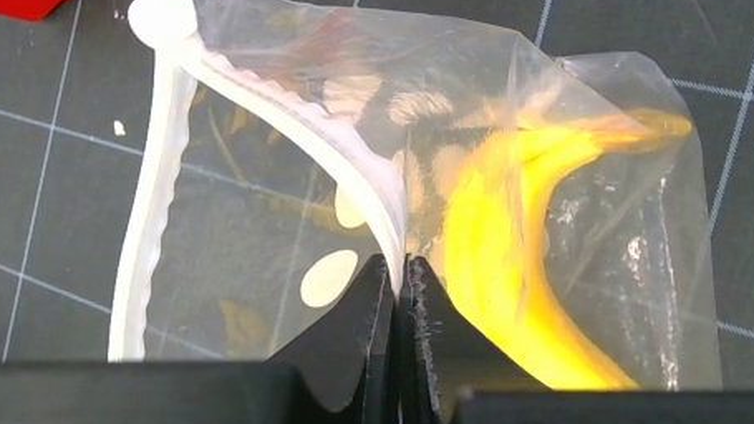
Distance from the jaw tips to the banana along the approach axis (centimeters)?
9.0
How much do the fingers need to go left or right to get in line with the banana (centimeters)? Positive means right.
4.8
